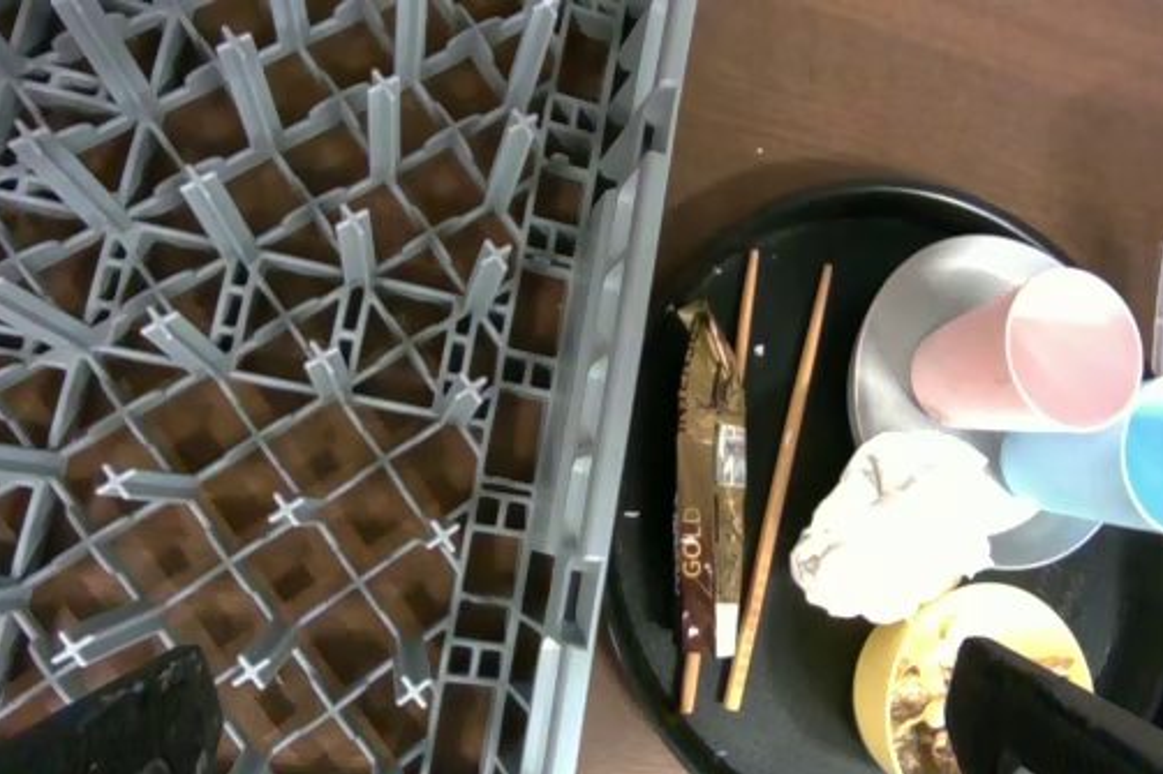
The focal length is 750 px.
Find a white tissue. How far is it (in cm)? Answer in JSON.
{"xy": [893, 541], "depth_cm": 35.4}
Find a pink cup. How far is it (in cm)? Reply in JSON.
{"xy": [1027, 366], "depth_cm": 34.2}
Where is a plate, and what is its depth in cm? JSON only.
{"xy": [965, 269], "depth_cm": 41.9}
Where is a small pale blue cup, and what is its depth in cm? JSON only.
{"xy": [1145, 474], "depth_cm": 36.6}
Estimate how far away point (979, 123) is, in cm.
46.5
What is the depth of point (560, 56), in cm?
38.0
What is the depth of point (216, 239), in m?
0.304
